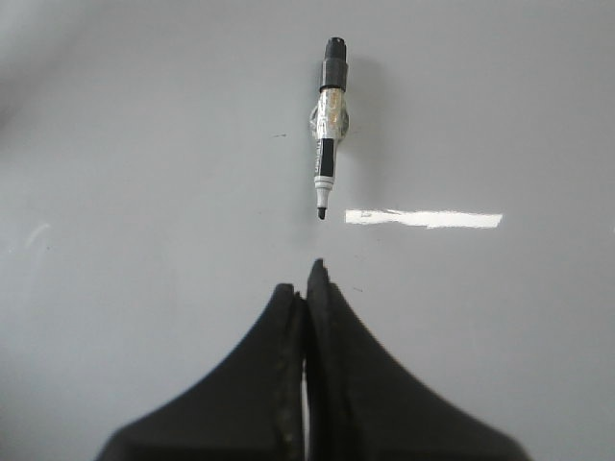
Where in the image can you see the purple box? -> purple box not visible
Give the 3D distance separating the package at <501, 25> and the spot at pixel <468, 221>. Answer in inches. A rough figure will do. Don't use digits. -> can't see any package
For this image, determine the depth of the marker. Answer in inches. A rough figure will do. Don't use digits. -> thirteen inches
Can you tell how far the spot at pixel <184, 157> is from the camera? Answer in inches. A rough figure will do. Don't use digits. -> fourteen inches
